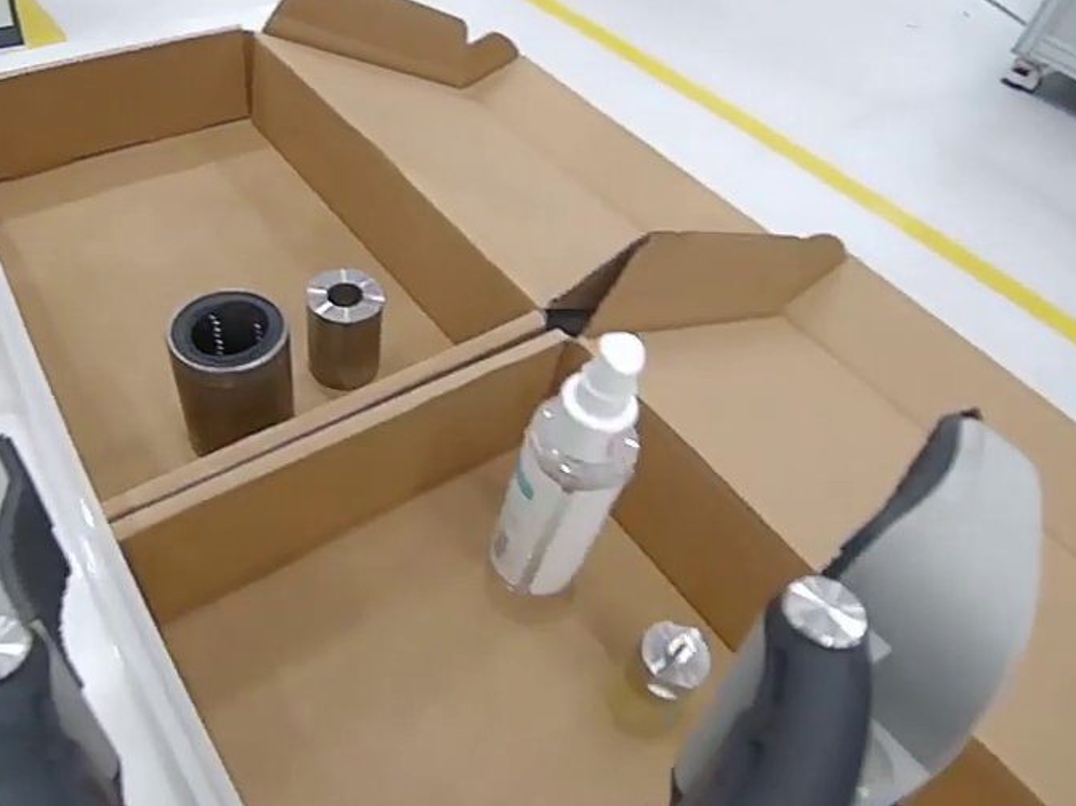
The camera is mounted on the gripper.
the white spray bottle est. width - 1.6 inches
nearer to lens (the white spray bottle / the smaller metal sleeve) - the white spray bottle
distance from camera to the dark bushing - 12.5 inches
